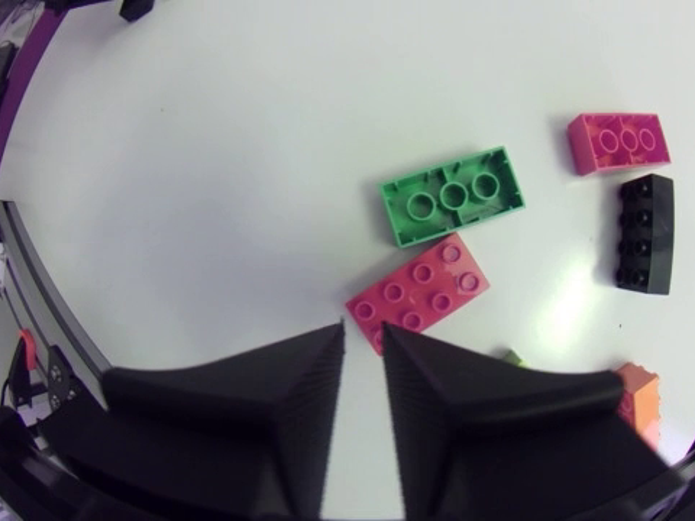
[request] Where along the depth axis is the surface at column 584, row 191, counting from the camera? Tell me briefly.
[reply] Its depth is about 14.7cm.
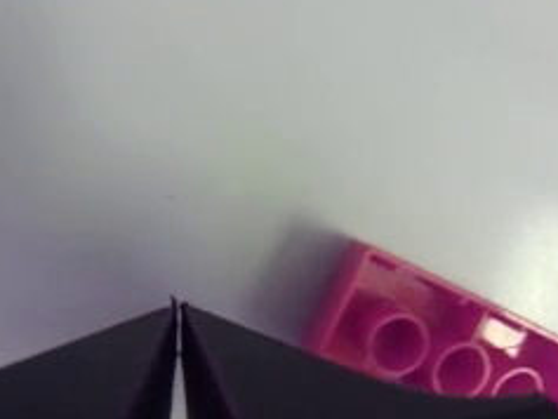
[request] Where along the depth axis is the surface at column 505, row 213, counting from the camera? Tell me briefly.
[reply] Its depth is about 12.6cm.
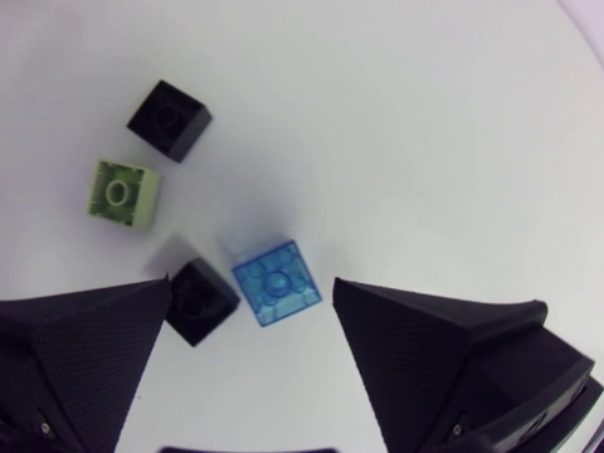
[request] Where along the depth axis is the small black brick @ column 199, row 300, counting from the camera? Tell me briefly.
[reply] Its depth is about 12.5cm.
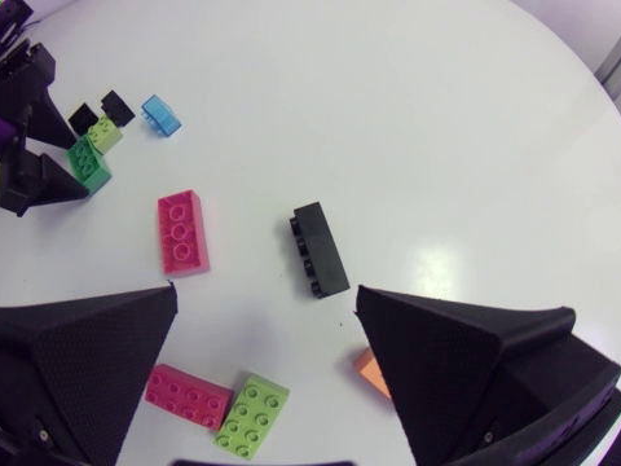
[request] Where along the depth axis is the surface at column 384, row 159, counting from the camera? Tell me briefly.
[reply] Its depth is about 24.5cm.
